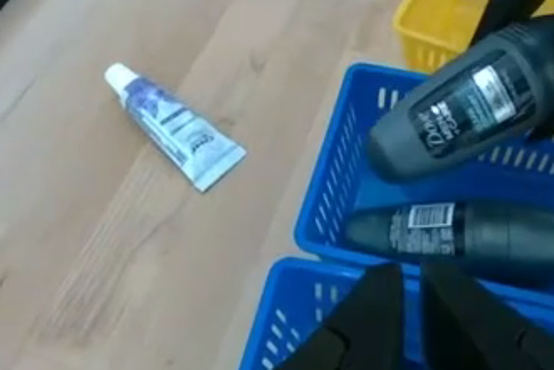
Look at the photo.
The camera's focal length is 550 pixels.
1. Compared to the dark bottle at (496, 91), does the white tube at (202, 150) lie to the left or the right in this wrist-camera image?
left
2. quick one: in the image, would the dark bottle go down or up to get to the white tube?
down
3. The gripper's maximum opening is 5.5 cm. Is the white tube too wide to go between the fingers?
no
